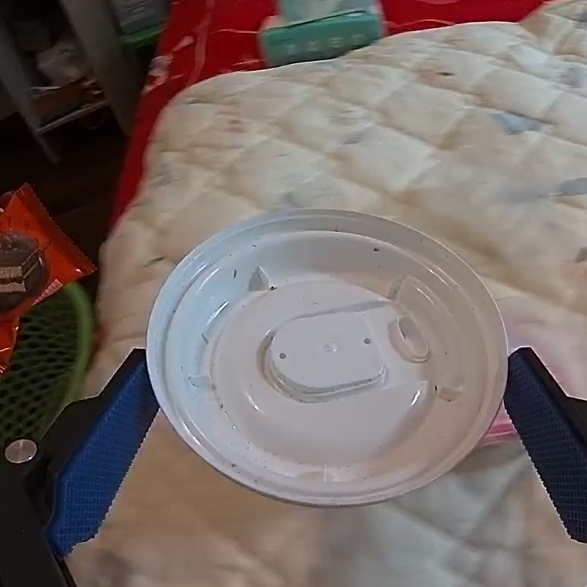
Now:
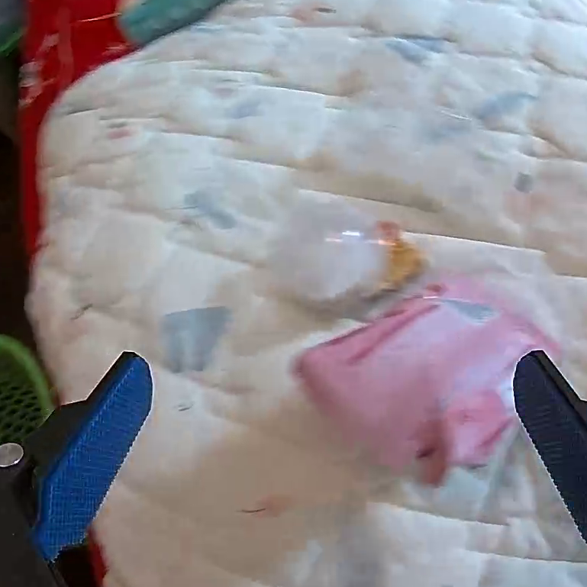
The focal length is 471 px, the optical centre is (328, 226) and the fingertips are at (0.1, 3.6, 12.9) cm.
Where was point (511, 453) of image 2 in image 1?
[513, 485]
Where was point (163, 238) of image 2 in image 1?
[251, 220]
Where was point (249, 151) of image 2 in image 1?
[349, 172]
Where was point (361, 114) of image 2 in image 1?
[455, 166]
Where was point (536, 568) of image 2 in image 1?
out of view
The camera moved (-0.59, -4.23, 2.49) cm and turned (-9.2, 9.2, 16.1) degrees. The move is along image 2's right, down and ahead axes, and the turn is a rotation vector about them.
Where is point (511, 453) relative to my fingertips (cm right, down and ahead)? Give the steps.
Match in image 1: (513, 485)
Lens distortion: significant, but it mostly cancels in the depth
With the camera's turn undone = (513, 485) rotated by (9.2, -9.2, -16.1) degrees = (469, 340)
Shift in y = 340 - 453 = -113 px
Pixels from centre = 340 - 226 = 114 px
Depth = (focal length * move down - pixels from centre * move ahead) / shift = (471 * (-4.23) - 114 * 2.49) / (-113) = (-1992.33 - 283.86) / (-113) = -2276.19 / (-113) = 20.1 cm
Right of the camera ≈ 9.1 cm
Down from the camera ≈ 11.2 cm
From the fingertips = (right, down, depth) - fingertips = (9.1, 11.2, 20.1) - (0.1, 3.6, 12.9) = (9.0, 7.6, 7.2) cm
Would closing now pinch that exact spot? no
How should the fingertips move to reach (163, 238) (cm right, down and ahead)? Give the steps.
Match in image 1: (251, 220)
Lens distortion: small
With the camera's turn undone = (251, 220) rotated by (9.2, -9.2, -16.1) degrees = (161, 177)
Shift in y = 177 - 238 = -61 px
Pixels from centre = 177 - 226 = -49 px
Depth = (focal length * move down - pixels from centre * move ahead) / shift = (471 * (-4.23) - (-49) * 2.49) / (-61) = (-1992.33 - (-122.01)) / (-61) = -1870.32 / (-61) = 30.7 cm
Right of the camera ≈ -11.2 cm
Down from the camera ≈ 0.8 cm
From the fingertips = (right, down, depth) - fingertips = (-11.2, 0.8, 30.7) - (0.1, 3.6, 12.9) = (-11.3, -2.8, 17.8) cm
Would closing now pinch that exact spot? no
